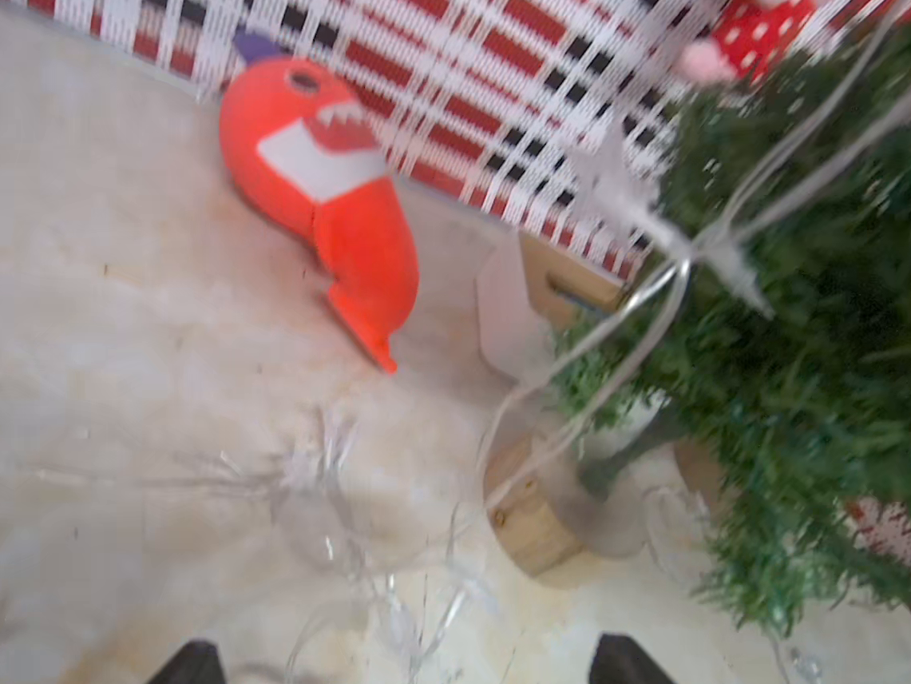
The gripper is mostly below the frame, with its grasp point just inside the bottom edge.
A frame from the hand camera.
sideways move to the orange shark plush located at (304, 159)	left: 6.5 centimeters
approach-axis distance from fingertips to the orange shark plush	30.1 centimeters
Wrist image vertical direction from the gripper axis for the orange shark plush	up
